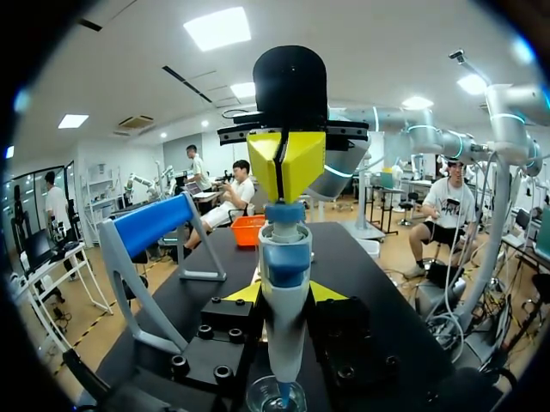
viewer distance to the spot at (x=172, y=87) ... 2.0 metres.
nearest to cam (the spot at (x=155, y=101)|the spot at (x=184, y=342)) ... The spot at (x=184, y=342).
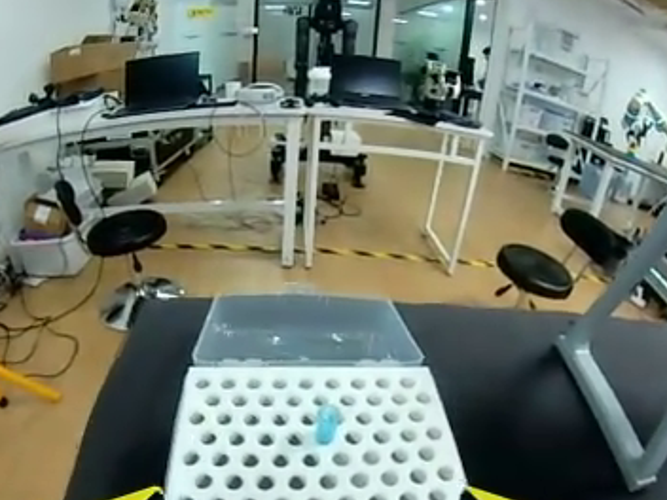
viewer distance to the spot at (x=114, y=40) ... 3.1 metres.
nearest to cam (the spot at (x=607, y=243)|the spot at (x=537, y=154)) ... The spot at (x=607, y=243).
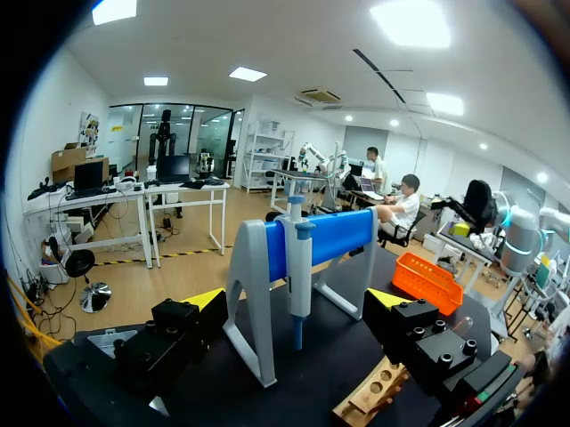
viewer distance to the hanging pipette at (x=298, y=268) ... 0.2 metres.
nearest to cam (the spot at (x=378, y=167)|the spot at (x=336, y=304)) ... The spot at (x=336, y=304).
